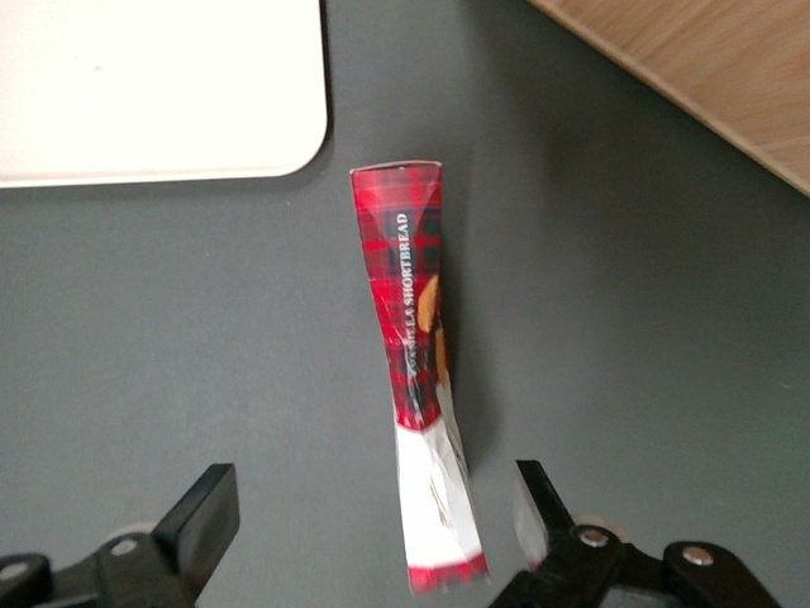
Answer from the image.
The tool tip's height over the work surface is 167 millimetres.
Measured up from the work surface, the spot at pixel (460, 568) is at 102 millimetres.
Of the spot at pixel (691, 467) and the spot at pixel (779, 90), the spot at pixel (779, 90) is higher.
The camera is 322 millimetres above the work surface.
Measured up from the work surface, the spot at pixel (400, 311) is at 108 millimetres.
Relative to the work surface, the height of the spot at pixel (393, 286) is 106 millimetres.
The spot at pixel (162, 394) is 0 millimetres above the work surface.
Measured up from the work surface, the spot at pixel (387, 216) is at 103 millimetres.
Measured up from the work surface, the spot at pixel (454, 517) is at 105 millimetres.
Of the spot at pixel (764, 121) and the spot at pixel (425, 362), the spot at pixel (764, 121) is lower.
